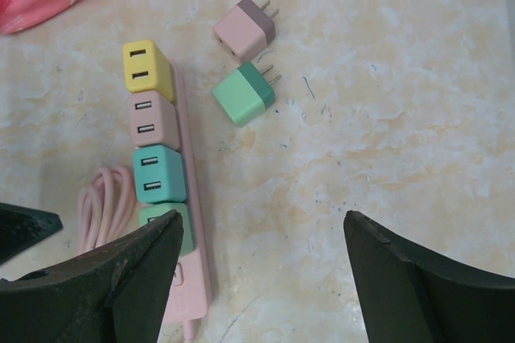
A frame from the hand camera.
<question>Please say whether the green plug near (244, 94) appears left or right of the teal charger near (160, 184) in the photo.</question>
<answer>Right.</answer>
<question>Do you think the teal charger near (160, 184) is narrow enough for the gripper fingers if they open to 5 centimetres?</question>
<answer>Yes.</answer>
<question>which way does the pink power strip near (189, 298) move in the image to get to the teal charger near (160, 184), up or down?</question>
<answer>Up.</answer>
